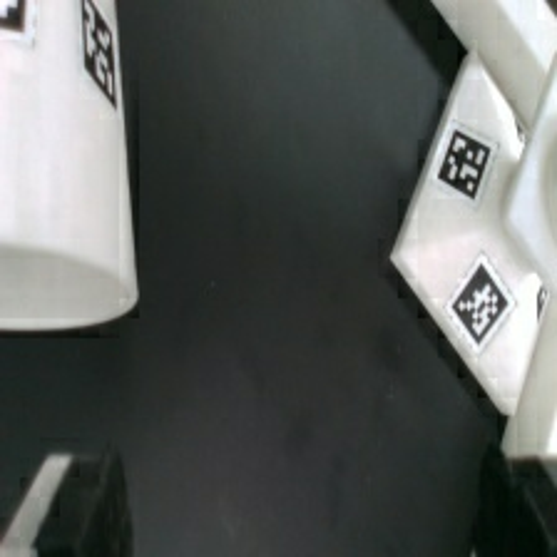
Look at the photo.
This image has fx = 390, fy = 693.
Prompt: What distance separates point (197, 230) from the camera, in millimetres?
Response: It's 206 mm away.

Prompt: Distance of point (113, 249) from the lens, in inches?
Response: 5.4 in.

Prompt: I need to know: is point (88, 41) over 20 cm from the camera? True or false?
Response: false

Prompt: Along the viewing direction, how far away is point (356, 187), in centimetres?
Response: The depth is 22.6 cm.

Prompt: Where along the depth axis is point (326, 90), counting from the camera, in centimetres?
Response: 22.5 cm, roughly.

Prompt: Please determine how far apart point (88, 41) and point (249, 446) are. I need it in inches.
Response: I'd say 5.0 in.

